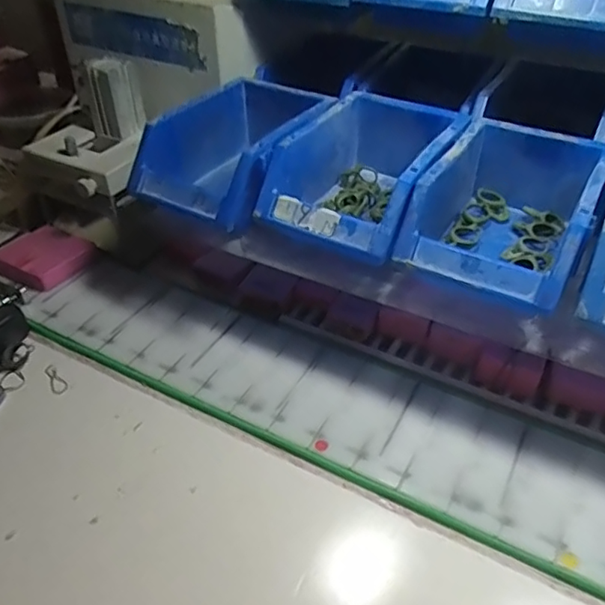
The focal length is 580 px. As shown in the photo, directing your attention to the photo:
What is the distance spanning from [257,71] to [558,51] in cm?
33.9

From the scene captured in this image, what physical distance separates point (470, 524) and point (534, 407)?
14.1 centimetres

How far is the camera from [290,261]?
1.618 feet

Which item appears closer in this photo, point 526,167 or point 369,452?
point 369,452

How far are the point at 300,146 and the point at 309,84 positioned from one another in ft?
0.902

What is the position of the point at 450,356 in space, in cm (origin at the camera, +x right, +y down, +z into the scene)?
(13.6, 4.9, 53.3)

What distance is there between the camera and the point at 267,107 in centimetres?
63.3

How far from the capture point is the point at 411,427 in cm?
47.8

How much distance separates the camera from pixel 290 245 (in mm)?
504

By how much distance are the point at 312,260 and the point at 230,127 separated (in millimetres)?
212

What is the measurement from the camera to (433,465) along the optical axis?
0.452 m

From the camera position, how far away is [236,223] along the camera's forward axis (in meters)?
0.495

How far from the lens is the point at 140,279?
2.129 ft

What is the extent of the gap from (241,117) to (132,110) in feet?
0.439

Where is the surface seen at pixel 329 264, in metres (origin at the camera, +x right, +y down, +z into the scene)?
(0.023, -0.031, 0.478)

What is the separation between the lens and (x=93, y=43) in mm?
684

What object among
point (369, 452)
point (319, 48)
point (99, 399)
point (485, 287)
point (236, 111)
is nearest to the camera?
point (485, 287)

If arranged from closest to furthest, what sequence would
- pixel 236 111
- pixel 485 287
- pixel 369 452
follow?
pixel 485 287
pixel 369 452
pixel 236 111

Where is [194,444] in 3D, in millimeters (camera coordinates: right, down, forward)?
(-88, 116, 472)

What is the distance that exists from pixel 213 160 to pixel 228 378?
9.32 inches

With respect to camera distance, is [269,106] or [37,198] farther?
[37,198]

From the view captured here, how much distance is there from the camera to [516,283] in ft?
1.337

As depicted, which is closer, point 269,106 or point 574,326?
point 574,326
